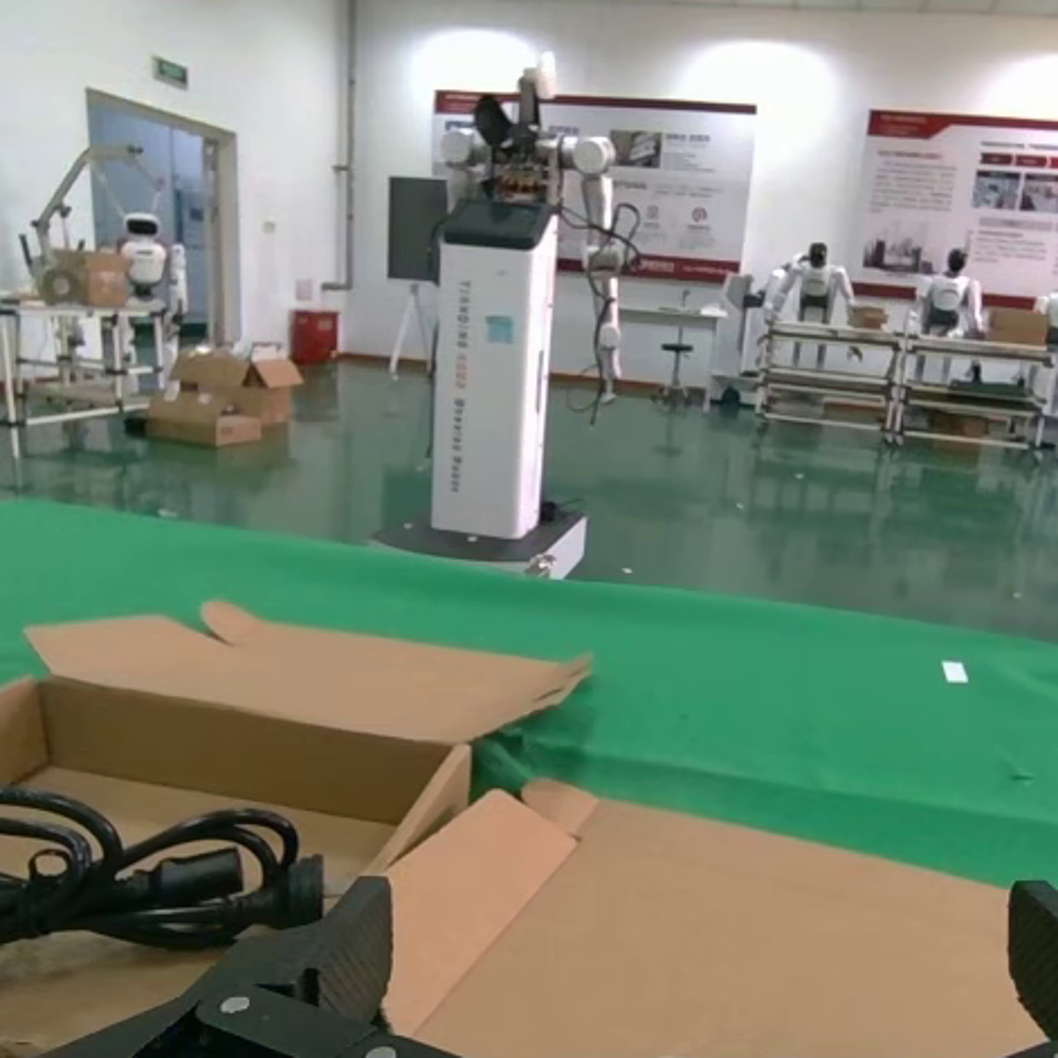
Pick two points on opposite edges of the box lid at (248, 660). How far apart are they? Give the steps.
Physical size ≈ 32.1 cm
Edge pixels: (32, 628), (550, 705)
Size in pixels = √((550 − 32)² + (705 − 628)²) = 524 px
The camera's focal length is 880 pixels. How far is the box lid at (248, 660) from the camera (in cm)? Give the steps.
Distance = focal length × physical size / size in pixels = 880 × 32.1 / 524 = 53.9 cm
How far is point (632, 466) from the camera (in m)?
4.861
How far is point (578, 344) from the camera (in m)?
6.299
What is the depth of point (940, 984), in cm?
36.5
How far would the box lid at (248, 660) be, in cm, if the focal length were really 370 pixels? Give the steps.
Distance = focal length × physical size / size in pixels = 370 × 32.1 / 524 = 22.7 cm
